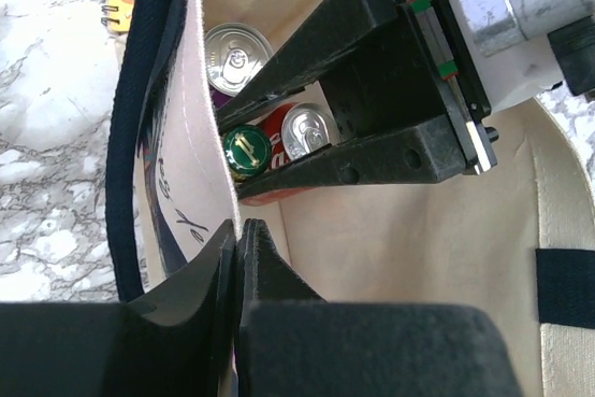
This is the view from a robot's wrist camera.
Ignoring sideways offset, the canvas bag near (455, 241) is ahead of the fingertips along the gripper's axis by 2 inches.
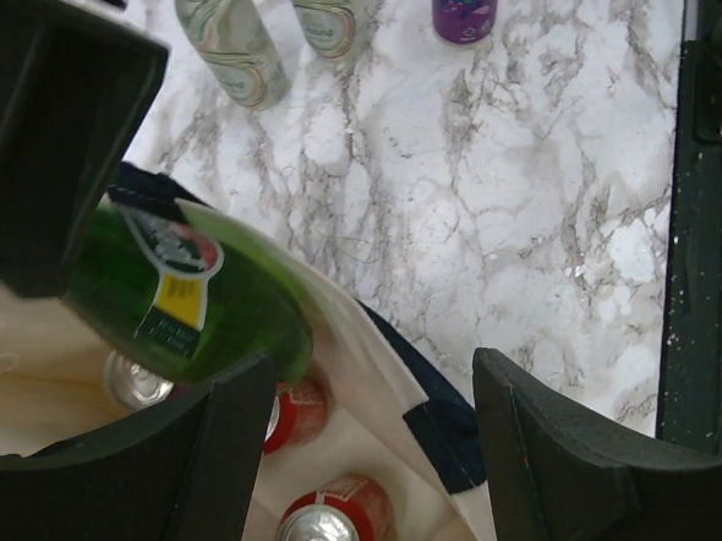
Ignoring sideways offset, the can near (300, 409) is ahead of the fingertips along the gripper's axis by 3 inches.
